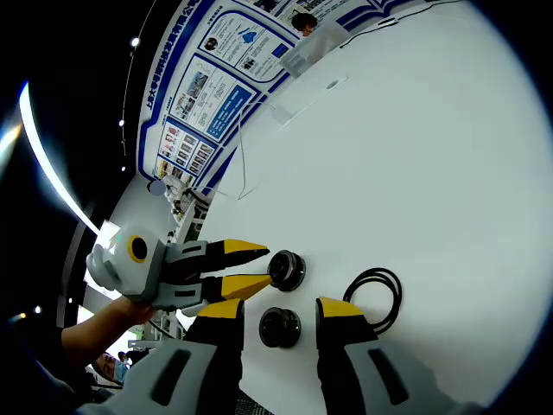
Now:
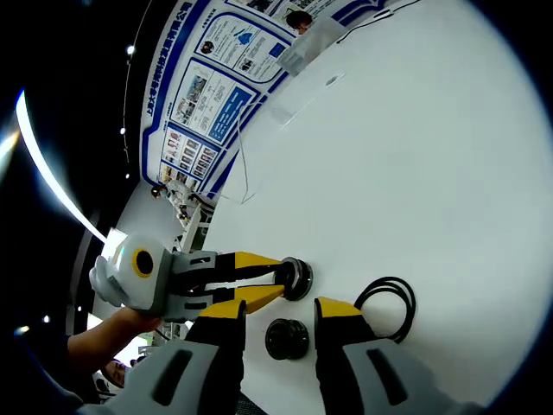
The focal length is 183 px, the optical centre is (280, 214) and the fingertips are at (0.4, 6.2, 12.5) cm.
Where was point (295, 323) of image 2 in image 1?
[289, 313]
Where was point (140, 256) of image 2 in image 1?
[135, 242]
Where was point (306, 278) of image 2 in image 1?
[299, 270]
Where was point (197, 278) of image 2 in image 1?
[188, 269]
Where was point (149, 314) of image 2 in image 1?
[140, 301]
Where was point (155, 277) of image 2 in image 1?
[148, 264]
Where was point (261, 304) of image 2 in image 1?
[252, 292]
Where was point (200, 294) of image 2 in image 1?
[190, 283]
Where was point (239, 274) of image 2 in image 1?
[228, 261]
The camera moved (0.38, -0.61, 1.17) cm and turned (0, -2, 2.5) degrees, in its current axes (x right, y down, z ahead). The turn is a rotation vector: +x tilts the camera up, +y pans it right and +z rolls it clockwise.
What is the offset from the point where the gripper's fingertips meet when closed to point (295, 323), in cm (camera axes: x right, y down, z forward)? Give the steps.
Same point in image 1: (289, 313)
Lens distortion: too large to triangulate
Depth by eye: about 14.5 cm
Right of the camera: about 1.4 cm
Down from the camera: about 10.0 cm
From the fingertips = (right, down, depth) - fingertips = (1.4, 10.0, 14.5) - (0.4, 6.2, 12.5) = (1.0, 3.8, 2.0) cm
Between the fingers? no
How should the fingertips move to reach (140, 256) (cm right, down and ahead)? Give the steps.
Same point in image 1: (135, 242)
Lens distortion: too large to triangulate
Depth by eye: about 13.2 cm
Right of the camera: about -13.2 cm
Down from the camera: about 4.0 cm
From the fingertips = (right, down, depth) - fingertips = (-13.2, 4.0, 13.2) - (0.4, 6.2, 12.5) = (-13.6, -2.2, 0.7) cm
Between the fingers? no
